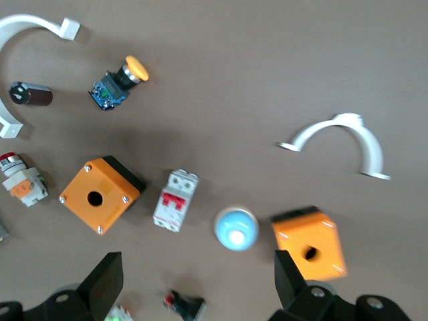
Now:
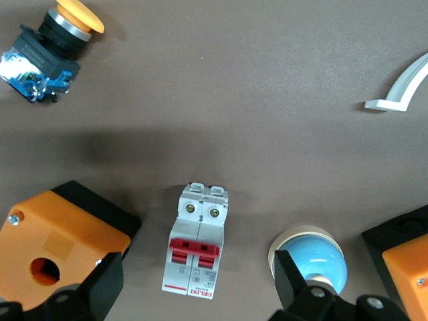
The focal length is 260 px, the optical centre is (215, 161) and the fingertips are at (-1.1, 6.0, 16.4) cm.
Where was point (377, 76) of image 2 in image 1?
[289, 129]
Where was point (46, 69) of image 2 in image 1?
[114, 95]
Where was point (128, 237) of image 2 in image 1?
[139, 192]
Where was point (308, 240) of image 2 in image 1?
[239, 212]
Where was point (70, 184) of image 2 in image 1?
[110, 157]
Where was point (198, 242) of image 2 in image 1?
[176, 196]
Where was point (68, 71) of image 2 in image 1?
[124, 96]
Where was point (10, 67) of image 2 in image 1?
[96, 91]
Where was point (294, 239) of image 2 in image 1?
[231, 211]
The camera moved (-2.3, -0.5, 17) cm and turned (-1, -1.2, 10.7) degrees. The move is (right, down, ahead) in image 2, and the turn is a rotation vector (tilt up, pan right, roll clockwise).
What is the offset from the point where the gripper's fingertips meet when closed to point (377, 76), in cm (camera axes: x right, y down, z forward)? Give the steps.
Match in image 1: (289, 129)
Lens distortion: small
Corrected for the turn = (289, 129) rotated by (1, 1.2, -10.7) degrees = (287, 110)
Disparity in x = 287 - 377 = -90 px
Pixels from centre = 287 - 215 = 72 px
Depth = (focal length * move right - pixels from centre * move ahead) / disparity = (260 * (-2.3) - 72 * 17) / (-90) = (-598 - 1224) / (-90) = -1822 / (-90) = 20.2 cm
Right of the camera: about 12.8 cm
Down from the camera: about -6.7 cm
Offset = (right, down, depth) - fingertips = (12.8, -6.7, 20.2) - (-1.1, 6.0, 16.4) = (13.9, -12.7, 3.8) cm
Is that point where the fingertips would close? no
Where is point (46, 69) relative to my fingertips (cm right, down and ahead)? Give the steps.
Match in image 1: (114, 95)
Lens distortion: small
Corrected for the turn = (114, 95) rotated by (1, 1.2, -10.7) degrees = (109, 110)
Disparity in x = 109 - 46 = 63 px
Pixels from centre = 109 - 215 = -106 px
Depth = (focal length * move right - pixels from centre * move ahead) / disparity = (260 * (-2.3) - (-106) * 17) / 63 = (-598 - (-1802)) / 63 = 1204 / 63 = 19.1 cm
Right of the camera: about -12.6 cm
Down from the camera: about -6.8 cm
Offset = (right, down, depth) - fingertips = (-12.6, -6.8, 19.1) - (-1.1, 6.0, 16.4) = (-11.5, -12.8, 2.7) cm
Is that point where the fingertips would close? no
